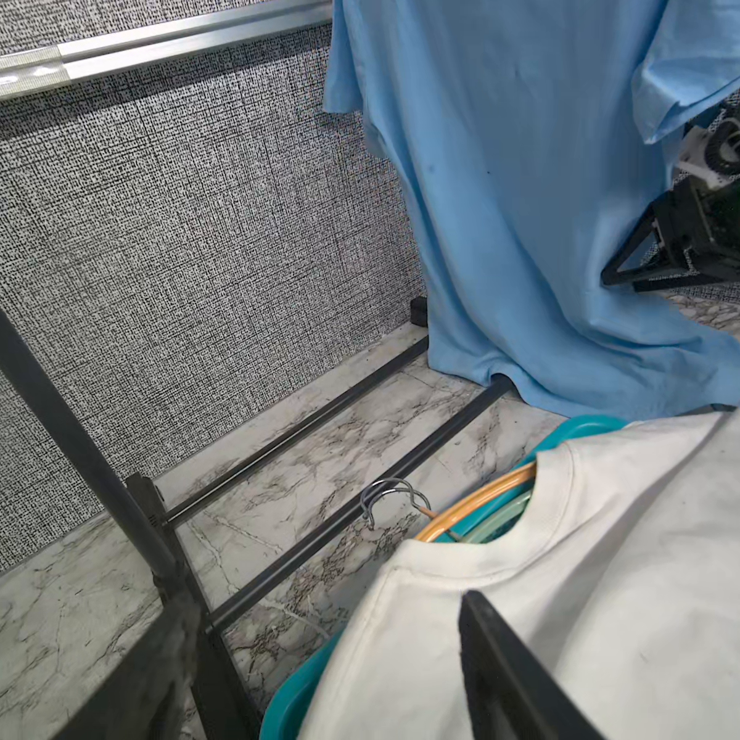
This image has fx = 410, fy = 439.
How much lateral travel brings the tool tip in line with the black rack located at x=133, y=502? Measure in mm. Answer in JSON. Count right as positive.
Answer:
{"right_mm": -162}
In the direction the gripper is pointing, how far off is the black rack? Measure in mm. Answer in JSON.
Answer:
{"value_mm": 216}
